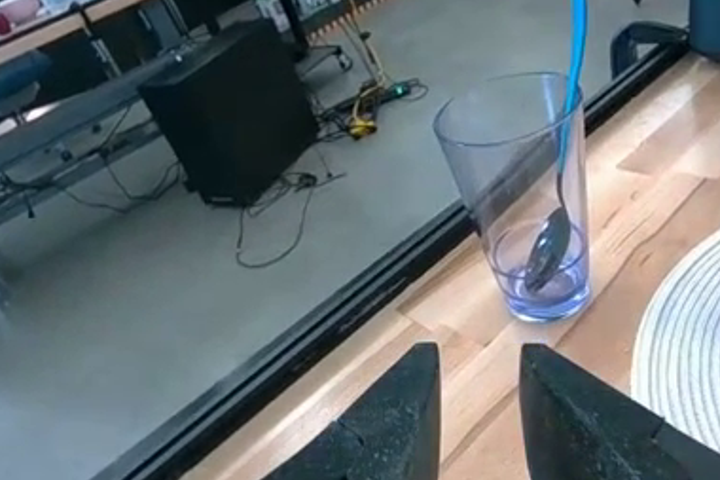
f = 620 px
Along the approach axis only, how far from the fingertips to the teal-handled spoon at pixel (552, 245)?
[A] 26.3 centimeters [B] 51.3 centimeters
[A] 26.3 centimeters

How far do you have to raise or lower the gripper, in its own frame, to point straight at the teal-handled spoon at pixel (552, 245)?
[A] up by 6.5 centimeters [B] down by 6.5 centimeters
[B] down by 6.5 centimeters

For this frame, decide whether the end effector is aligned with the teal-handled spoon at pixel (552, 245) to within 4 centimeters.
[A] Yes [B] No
[B] No

